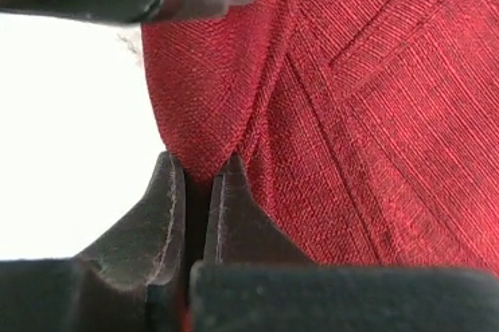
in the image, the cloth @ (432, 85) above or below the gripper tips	above
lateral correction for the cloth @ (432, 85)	right 0.063 m
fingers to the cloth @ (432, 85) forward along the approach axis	0.015 m
